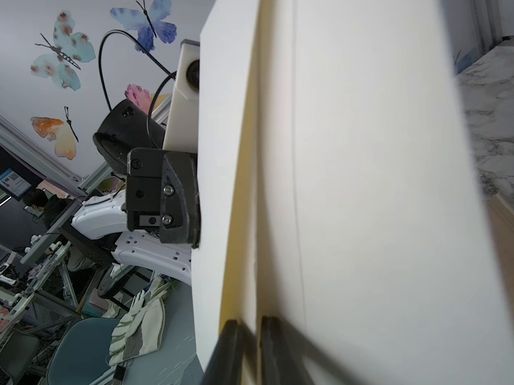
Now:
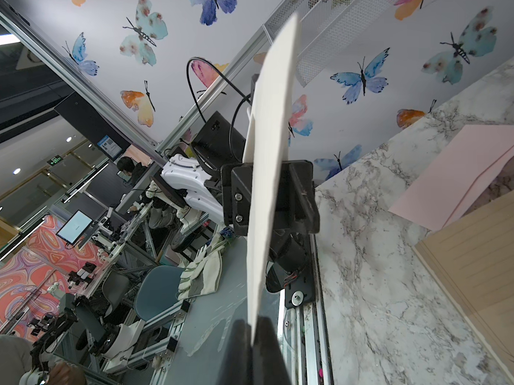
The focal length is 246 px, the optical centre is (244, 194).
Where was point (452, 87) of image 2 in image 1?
hidden
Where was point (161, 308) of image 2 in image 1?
[85, 380]
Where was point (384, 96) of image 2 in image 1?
hidden
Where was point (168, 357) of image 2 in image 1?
out of view
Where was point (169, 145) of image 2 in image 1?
[98, 180]
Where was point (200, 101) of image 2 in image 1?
hidden
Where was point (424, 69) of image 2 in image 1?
hidden
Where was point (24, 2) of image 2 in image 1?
out of view
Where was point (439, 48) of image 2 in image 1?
hidden
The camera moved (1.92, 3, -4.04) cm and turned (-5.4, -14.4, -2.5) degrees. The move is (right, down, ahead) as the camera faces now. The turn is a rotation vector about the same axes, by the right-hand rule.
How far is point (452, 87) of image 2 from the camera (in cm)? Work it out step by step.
In image 1: hidden, so can't triangulate
Depth by eye ~ 61.9 cm
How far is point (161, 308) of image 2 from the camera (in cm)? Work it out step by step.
In image 1: (85, 380)
Lens distortion: small, but non-square pixels can throw off triangulation
Depth by eye ~ 132.2 cm
